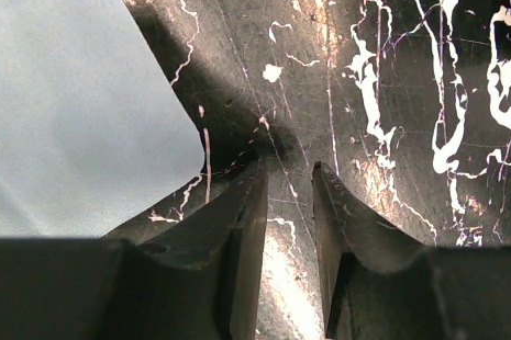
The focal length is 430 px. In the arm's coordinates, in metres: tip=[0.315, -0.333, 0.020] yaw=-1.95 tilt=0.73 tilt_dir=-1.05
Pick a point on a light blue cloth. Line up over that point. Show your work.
Light blue cloth: pixel (52, 57)
Spot straight below the gripper: (279, 163)
Gap right in the image ≈ -0.066 m
Gap up in the image ≈ 0.045 m
Image right, in the arm's axes = (cos(yaw), sin(yaw)) = (cos(-1.95), sin(-1.95)) = (-0.370, -0.929)
Image up, in the arm's axes = (-sin(yaw), cos(yaw)) = (0.929, -0.370)
Move = gap right × image right + gap up × image up = -0.066 × (-0.370, -0.929) + 0.045 × (0.929, -0.370) = (0.066, 0.045) m
New position = tip + move = (0.315, -0.333) + (0.066, 0.045) = (0.381, -0.288) m
Distance to move = √(0.066² + 0.045²) = 0.080 m
Already lined up (within 0.02 m)? 0.080 ≥ 0.02, so no
